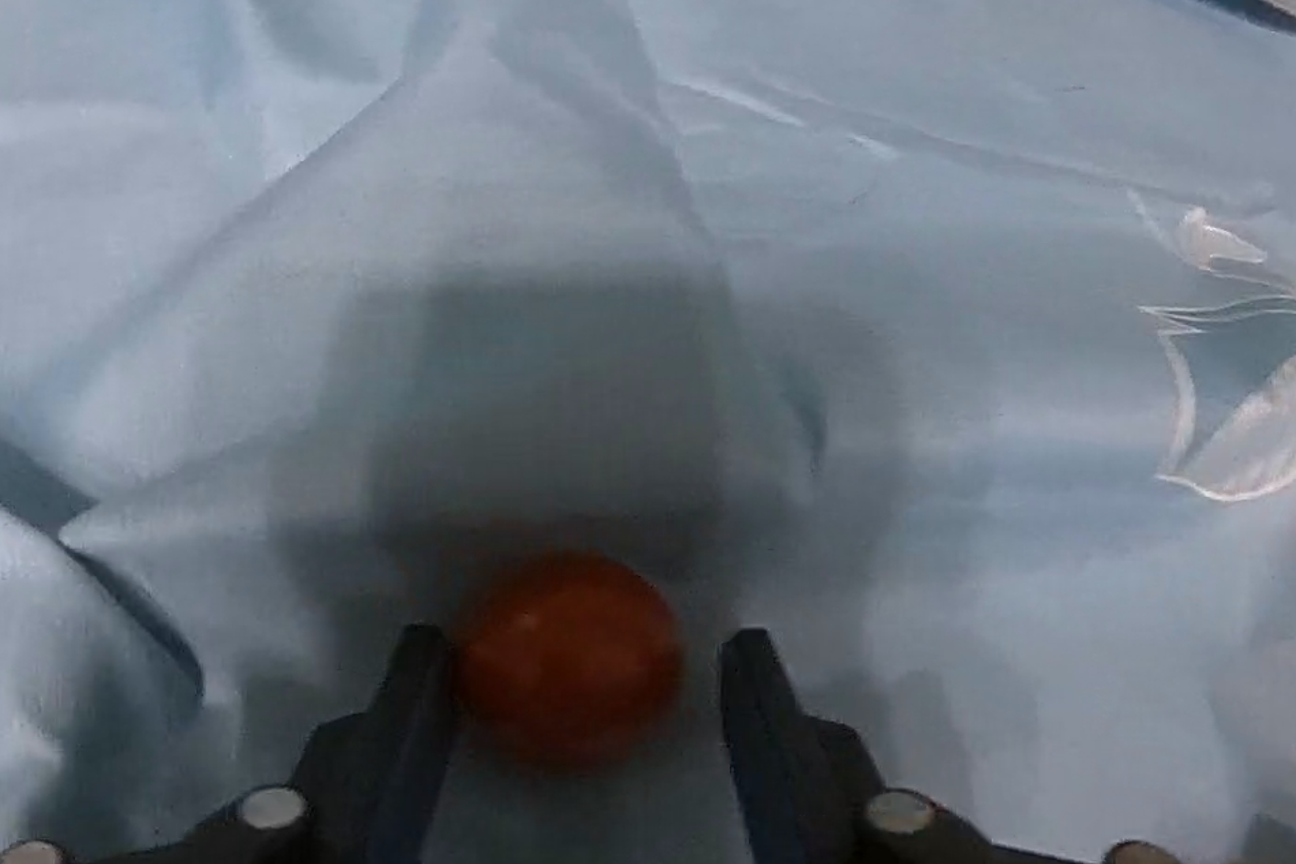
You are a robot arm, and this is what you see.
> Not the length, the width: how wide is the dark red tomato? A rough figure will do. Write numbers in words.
one inch
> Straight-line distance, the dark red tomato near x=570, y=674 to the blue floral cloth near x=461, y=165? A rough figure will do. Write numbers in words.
four inches
